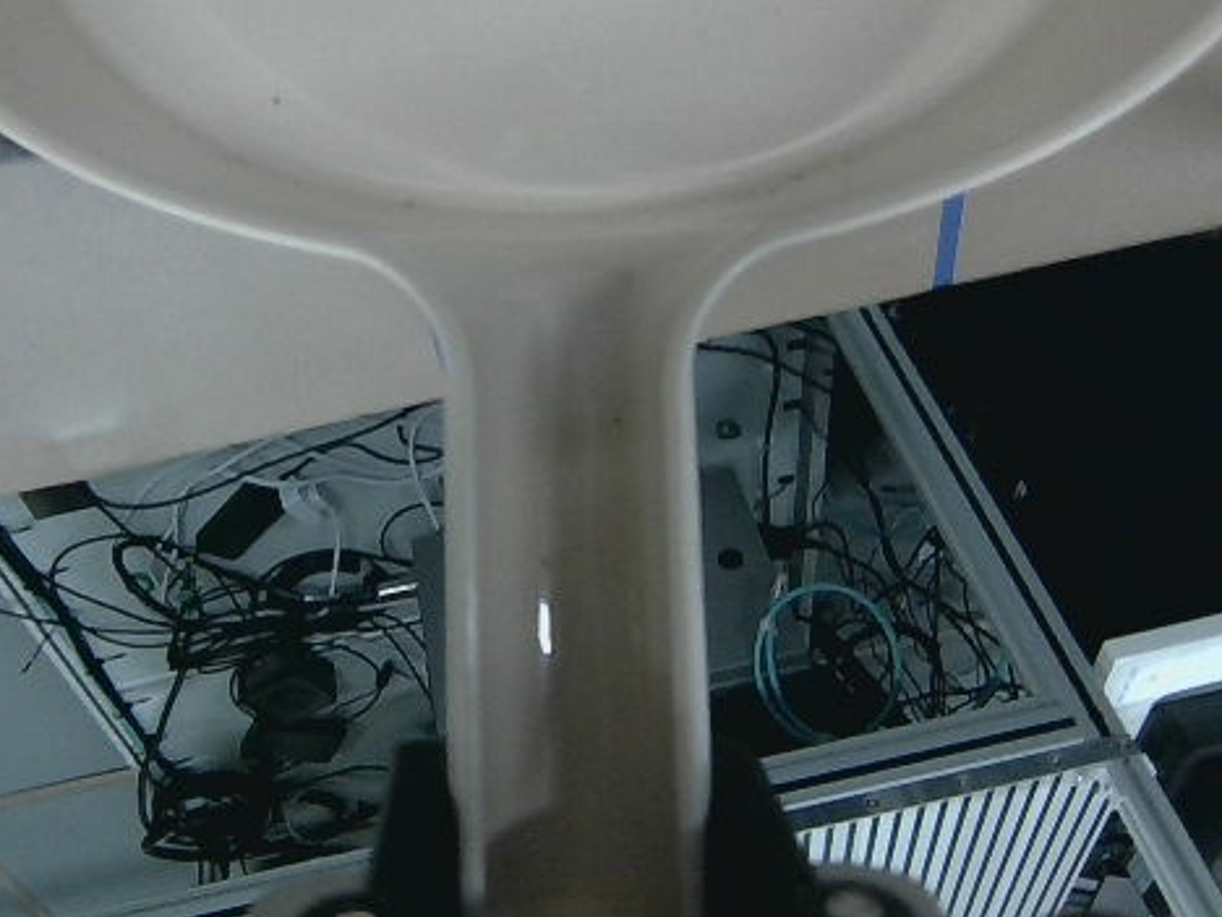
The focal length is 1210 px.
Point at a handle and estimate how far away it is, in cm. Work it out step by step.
Position in the image: (578, 717)
Endpoints: (449, 629), (700, 621)
Apparent size = sqrt((700 - 449)^2 + (629 - 621)^2) = 251 px
Real size: about 2.7 cm
Depth = focal length * real size / apparent size = 1210 * 2.7 / 251 = 13.0 cm
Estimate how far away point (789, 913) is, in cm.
11.5
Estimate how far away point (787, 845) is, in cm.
12.8
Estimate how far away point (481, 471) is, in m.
0.14
